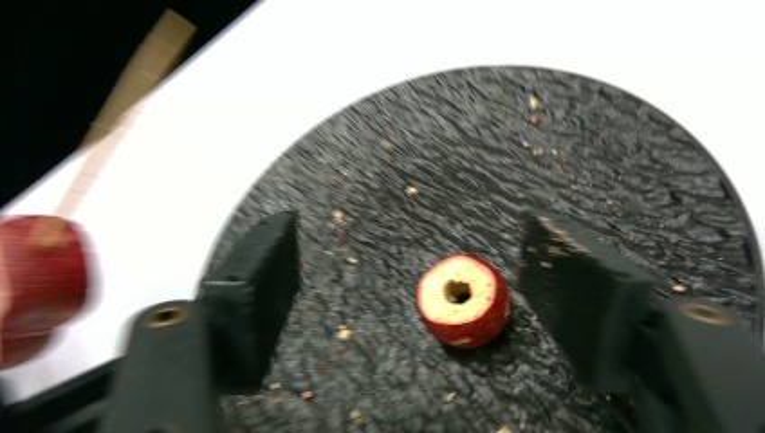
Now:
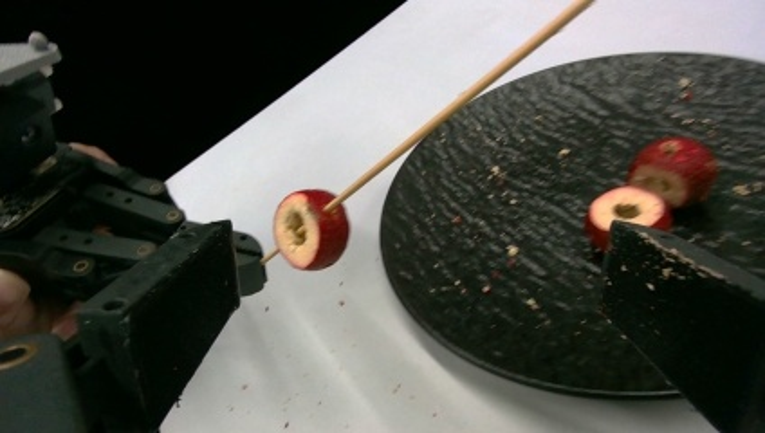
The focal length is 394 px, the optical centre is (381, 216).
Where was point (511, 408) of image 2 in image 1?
out of view
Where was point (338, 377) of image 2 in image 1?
out of view
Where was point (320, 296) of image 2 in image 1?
hidden
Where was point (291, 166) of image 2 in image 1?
[132, 201]
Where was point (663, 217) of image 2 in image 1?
[495, 301]
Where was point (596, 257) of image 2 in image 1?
[433, 341]
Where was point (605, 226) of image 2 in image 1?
[435, 316]
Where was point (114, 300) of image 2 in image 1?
on the gripper
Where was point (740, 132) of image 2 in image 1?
[587, 170]
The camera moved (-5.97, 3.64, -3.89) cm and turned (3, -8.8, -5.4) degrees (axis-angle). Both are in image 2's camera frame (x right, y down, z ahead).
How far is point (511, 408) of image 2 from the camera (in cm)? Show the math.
In image 1: out of view, so can't triangulate
Depth by eye ≈ 15.6 cm
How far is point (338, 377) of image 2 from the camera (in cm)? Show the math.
In image 1: out of view, so can't triangulate
Depth by eye ≈ 19.9 cm
